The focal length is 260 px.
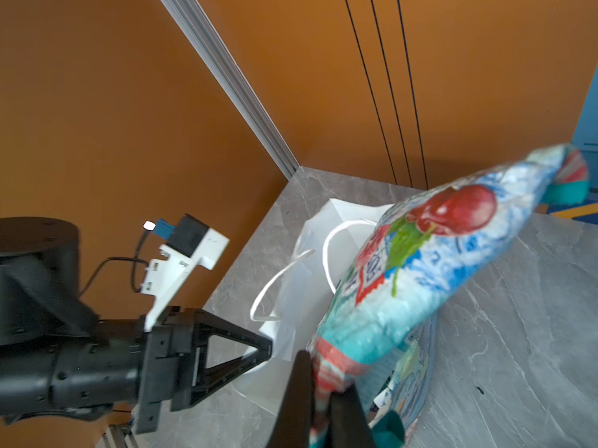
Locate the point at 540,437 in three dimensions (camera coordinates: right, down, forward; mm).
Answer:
(298, 244, 309)

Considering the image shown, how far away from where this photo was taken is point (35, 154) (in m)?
0.453

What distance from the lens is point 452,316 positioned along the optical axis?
419 millimetres

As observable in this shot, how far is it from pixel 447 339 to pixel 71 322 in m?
0.458

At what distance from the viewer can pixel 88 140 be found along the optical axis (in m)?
0.491

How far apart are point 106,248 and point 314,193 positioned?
0.470 meters

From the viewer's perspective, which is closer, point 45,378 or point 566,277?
point 45,378

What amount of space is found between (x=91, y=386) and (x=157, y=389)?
1.80 inches

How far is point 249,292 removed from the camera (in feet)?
2.160

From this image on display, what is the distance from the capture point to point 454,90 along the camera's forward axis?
356mm

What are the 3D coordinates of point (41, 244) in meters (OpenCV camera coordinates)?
(-0.162, 0.012, 0.183)

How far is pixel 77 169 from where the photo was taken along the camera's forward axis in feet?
1.613

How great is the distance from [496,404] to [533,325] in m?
0.119

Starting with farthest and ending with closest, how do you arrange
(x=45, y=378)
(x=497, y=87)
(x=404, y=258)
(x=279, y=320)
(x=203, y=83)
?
1. (x=203, y=83)
2. (x=497, y=87)
3. (x=279, y=320)
4. (x=45, y=378)
5. (x=404, y=258)

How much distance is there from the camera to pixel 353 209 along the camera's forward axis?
305mm

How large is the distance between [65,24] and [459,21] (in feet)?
1.888

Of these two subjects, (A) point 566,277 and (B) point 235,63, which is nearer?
(A) point 566,277

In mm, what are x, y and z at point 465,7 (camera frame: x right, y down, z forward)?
(189, -228, 275)

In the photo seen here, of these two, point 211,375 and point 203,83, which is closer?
point 211,375

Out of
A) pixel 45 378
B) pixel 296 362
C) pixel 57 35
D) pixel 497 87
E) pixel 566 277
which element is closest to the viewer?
pixel 296 362

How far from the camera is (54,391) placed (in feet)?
0.655

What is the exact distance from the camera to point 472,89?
1.110ft
